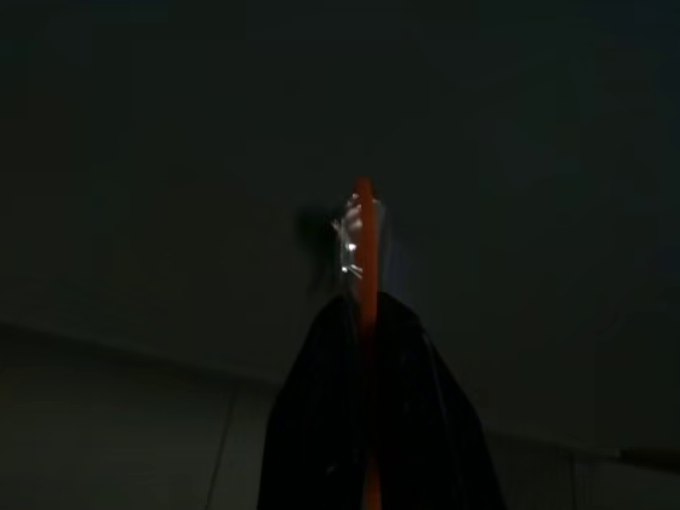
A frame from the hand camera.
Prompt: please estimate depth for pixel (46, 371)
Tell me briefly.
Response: 85.8 centimetres or so.

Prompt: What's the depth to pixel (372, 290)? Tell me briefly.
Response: Close to 10.2 centimetres.

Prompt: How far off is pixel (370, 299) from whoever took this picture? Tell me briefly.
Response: Looks like 10.0 centimetres.

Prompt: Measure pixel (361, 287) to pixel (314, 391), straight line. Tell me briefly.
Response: Around 3.3 centimetres, point to point.

